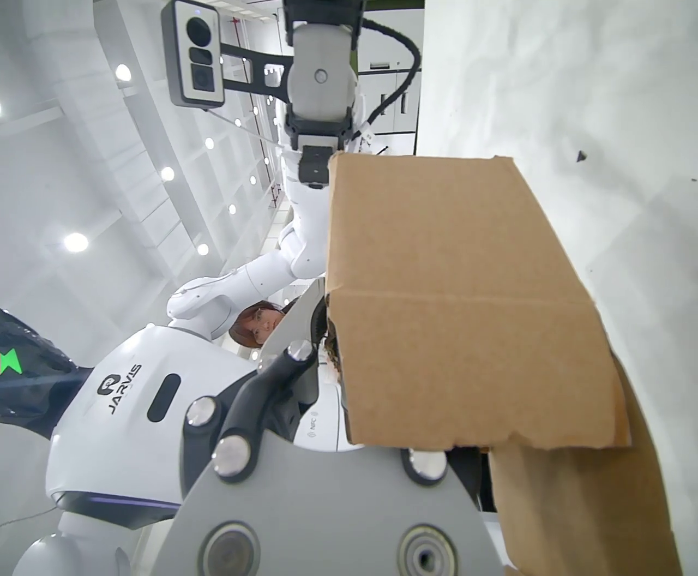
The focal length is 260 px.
> Depth to point <424, 550>, please. Answer in centimetres. No need to be exact. Just the number.
4
> Estimate how far from the lens point <437, 548> is. Answer in centimetres. No need to be exact. Just the number.
4
> Is point <101, 269> farther from the camera than point <483, 329>, or is it the other way around?
point <101, 269>
> Which is nearer in depth, point <164, 397> or point <428, 210>?
point <428, 210>
> Can you tell if point <172, 476> is more than 10 cm away from the camera? Reply YES or NO.
YES
